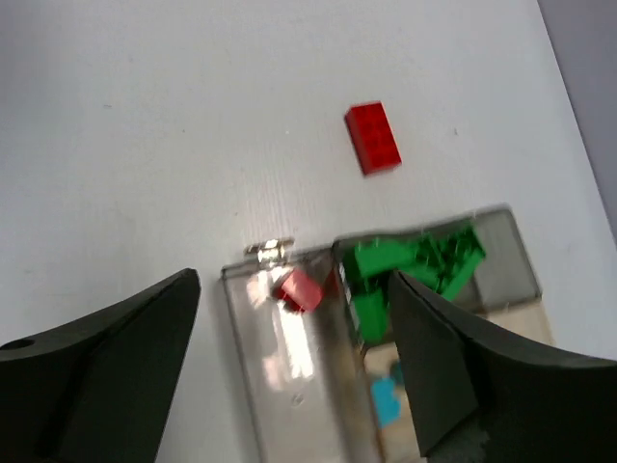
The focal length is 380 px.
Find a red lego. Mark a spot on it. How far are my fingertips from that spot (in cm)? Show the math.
Where the fingertips would meet: pixel (292, 279), depth: about 14.9 cm
Red lego: pixel (367, 121), depth: about 34.9 cm
Ahead = object depth - fingertip depth = 34.9 - 14.9 = 20.0 cm
Right of the fingertips: about 6.1 cm
Down from the fingertips: about -12.4 cm
Straight-line distance = sqrt(ahead^2 + right^2 + down^2) = sqrt(20.0^2 + 6.1^2 + (-12.4)^2) = 24.3 cm
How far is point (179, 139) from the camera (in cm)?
32.6
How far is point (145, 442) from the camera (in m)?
0.10
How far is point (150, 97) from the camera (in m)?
0.33
